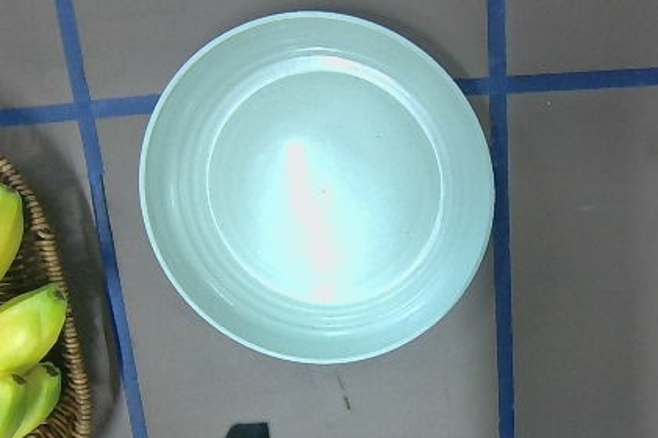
Let's figure out how wide the plate is.
=> Approximately 19.4 centimeters
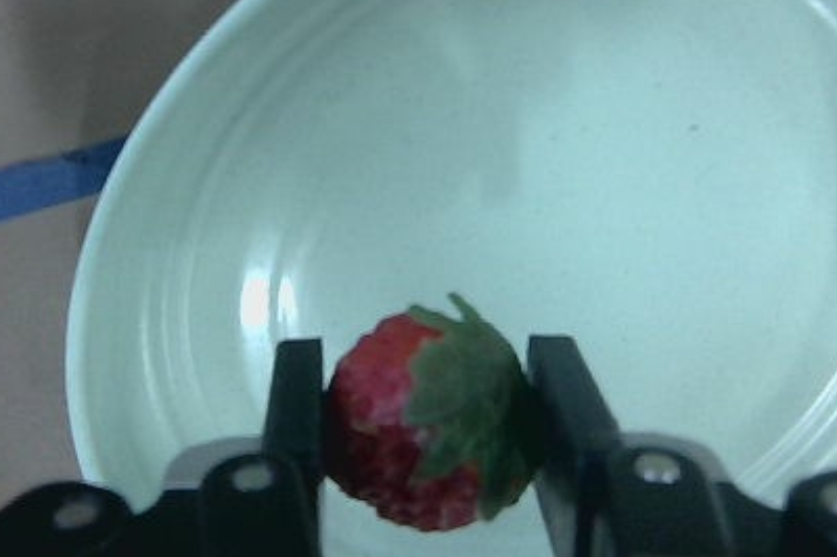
Let's figure out how wide the strawberry located at <434, 438> is.
=> Approximately 3.1 centimeters
